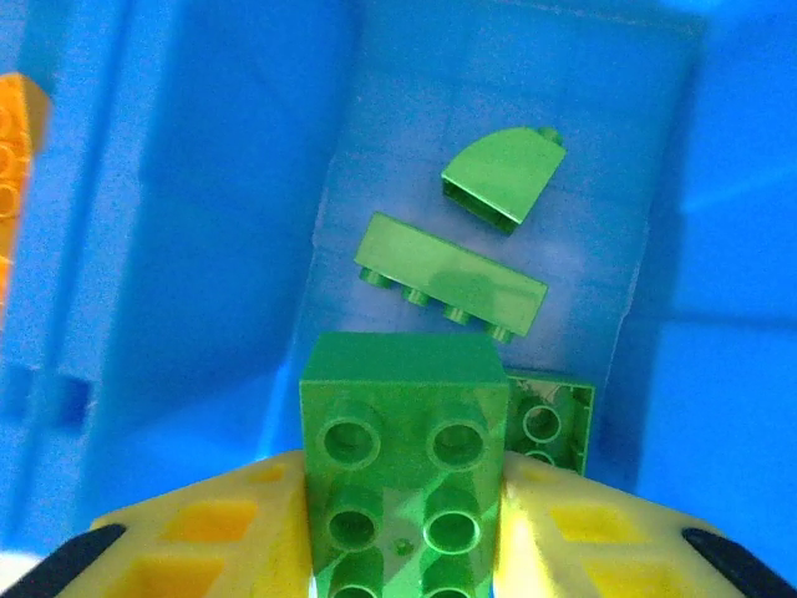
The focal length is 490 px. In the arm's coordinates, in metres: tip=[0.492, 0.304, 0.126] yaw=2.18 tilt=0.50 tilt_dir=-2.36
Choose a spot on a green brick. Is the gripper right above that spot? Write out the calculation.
Green brick: at (402, 461)
Spot straight below the gripper: (403, 474)
Error right in the image ≈ 0.001 m
Error up in the image ≈ 0.007 m
Image right, in the arm's axes = (cos(yaw), sin(yaw)) = (cos(2.18), sin(2.18)) = (-0.572, 0.820)
Image up, in the arm's axes = (-sin(yaw), cos(yaw)) = (-0.820, -0.572)
Move = error right * image right + error up * image up = 0.001 * (-0.572, 0.820) + 0.007 * (-0.820, -0.572) = (-0.006, -0.003) m
Goal = tip + move = (0.492, 0.304) + (-0.006, -0.003) = (0.486, 0.301) m
Distance to move = sqrt((-0.006)^2 + (-0.003)^2) = 0.007 m
Lined up (within 0.02 m)? 0.007 < 0.02, so yes
